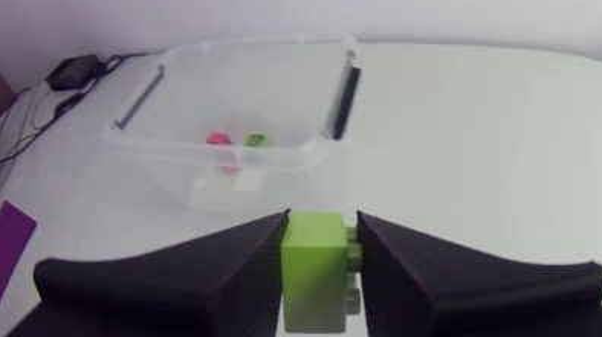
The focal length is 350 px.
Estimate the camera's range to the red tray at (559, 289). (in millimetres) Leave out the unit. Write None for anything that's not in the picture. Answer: None
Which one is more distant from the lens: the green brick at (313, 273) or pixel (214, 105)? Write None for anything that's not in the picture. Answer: pixel (214, 105)
